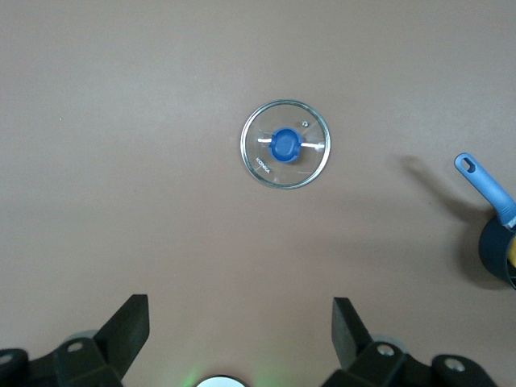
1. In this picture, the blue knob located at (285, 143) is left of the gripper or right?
Right
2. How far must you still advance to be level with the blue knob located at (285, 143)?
40.6 centimetres
